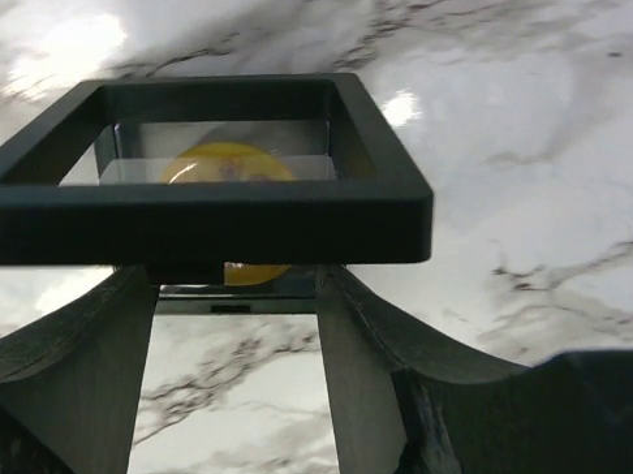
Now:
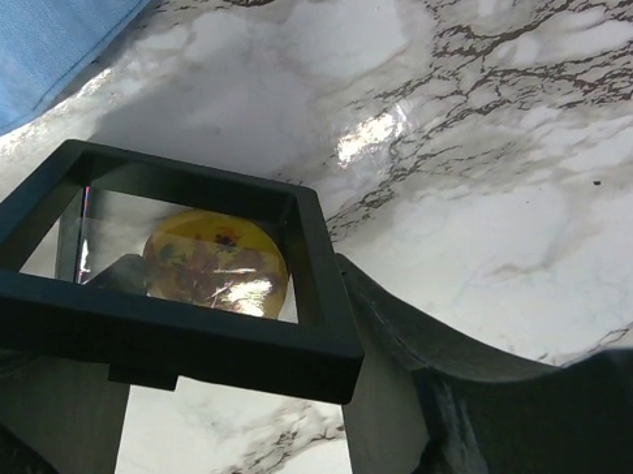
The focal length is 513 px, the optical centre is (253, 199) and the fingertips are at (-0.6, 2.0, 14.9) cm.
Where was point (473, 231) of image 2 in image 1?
[467, 107]
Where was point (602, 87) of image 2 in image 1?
out of view
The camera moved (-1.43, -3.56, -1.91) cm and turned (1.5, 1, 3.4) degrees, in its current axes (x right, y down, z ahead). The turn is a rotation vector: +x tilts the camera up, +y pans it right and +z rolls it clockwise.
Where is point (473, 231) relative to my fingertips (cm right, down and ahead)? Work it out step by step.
Match in image 1: (467, 107)
Lens distortion: small
Corrected for the turn = (467, 107) rotated by (-1.5, -1, -3.4) degrees = (450, 109)
Shift in y = 109 - 231 = -122 px
Pixels from centre = 109 - 199 = -90 px
Depth = (focal length × move down - pixels from centre × move ahead) / shift = (513 × (-3.56) - (-90) × (-1.91)) / (-122) = (-1826.28 - 171.9) / (-122) = -1998.18 / (-122) = 16.4 cm
Right of the camera = (x - centre x) × depth / focal length = (473 - 253) × 16.4 / 513 = 7.0 cm
Down from the camera = (y - centre y) × depth / focal length = (231 - 199) × 16.4 / 513 = 1.0 cm
From the fingertips = (right, down, depth) - fingertips = (7.0, 1.0, 16.4) - (-0.6, 2.0, 14.9) = (7.6, -1.0, 1.5) cm
Between the fingers? no
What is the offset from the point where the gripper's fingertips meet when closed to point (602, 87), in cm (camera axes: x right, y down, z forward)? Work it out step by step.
Match in image 1: out of view, so can't triangulate
Depth by eye ≈ 14.5 cm
Right of the camera = (x - centre x) × depth / focal length = (602 - 253) × 14.5 / 513 = 9.9 cm
Down from the camera = (y - centre y) × depth / focal length = (87 - 199) × 14.5 / 513 = -3.2 cm
From the fingertips = (right, down, depth) - fingertips = (9.9, -3.2, 14.5) - (-0.6, 2.0, 14.9) = (10.5, -5.2, -0.4) cm
Between the fingers? no
